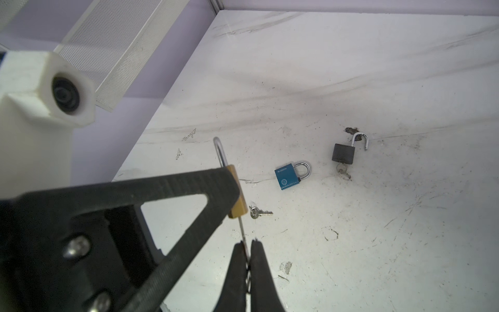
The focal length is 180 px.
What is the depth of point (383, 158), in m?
0.29
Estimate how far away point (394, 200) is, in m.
0.27
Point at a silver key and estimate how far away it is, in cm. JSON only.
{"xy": [255, 212], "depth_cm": 33.3}
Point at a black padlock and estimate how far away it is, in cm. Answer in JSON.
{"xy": [343, 152], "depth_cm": 30.5}
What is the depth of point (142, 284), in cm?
6.6
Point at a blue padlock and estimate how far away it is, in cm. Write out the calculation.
Location: (288, 179)
Endpoints: (277, 180), (310, 166)
Span in pixels = sqrt((310 - 277)^2 + (180 - 166)^2) = 36 px
Actual span: about 6.3 cm
Distance = focal length * actual span / span in pixels = 180 * 6.3 / 36 = 31.5 cm
